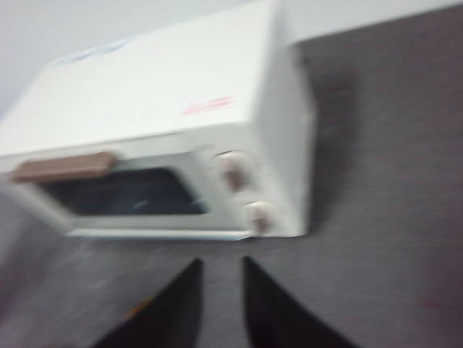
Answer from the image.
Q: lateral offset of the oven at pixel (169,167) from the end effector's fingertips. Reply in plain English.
Compared with the fingertips, the oven at pixel (169,167) sits off to the side by 5.1 cm to the left.
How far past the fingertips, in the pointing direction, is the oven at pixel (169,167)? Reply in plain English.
Counting only the direction the gripper points, the oven at pixel (169,167) is ahead of the jaw tips by 21.5 cm.
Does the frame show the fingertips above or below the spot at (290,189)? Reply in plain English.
In the frame, the fingertips are below the spot at (290,189).
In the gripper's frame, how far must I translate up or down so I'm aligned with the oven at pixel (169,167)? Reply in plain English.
For the arm to point straight at the oven at pixel (169,167), its up/down shift in the end effector's frame is 3.3 cm down.
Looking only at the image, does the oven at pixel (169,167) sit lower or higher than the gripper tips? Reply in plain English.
The oven at pixel (169,167) is higher in the image.
